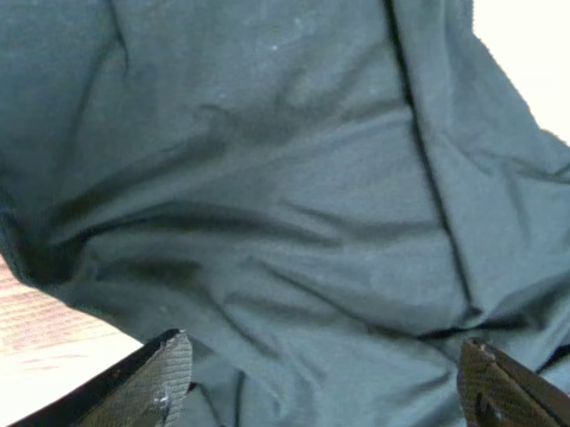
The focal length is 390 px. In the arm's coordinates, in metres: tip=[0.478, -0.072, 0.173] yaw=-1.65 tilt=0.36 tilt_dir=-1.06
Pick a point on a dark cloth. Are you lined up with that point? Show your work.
Dark cloth: at (273, 178)
Going straight down, the gripper lands at: (246, 199)
Offset right in the image ≈ 0.018 m
Offset up in the image ≈ 0.012 m
Image right, in the arm's axes = (cos(yaw), sin(yaw)) = (cos(-1.65), sin(-1.65)) = (-0.079, -0.997)
Image up, in the arm's axes = (-sin(yaw), cos(yaw)) = (0.997, -0.079)
Move = offset right × image right + offset up × image up = 0.018 × (-0.079, -0.997) + 0.012 × (0.997, -0.079) = (0.011, -0.019) m
Target = tip + move = (0.478, -0.072) + (0.011, -0.019) = (0.489, -0.091) m
Length of the move = √(0.011² + (-0.019)²) = 0.022 m
Lined up (within 0.02 m)? 0.022 ≥ 0.02, so no
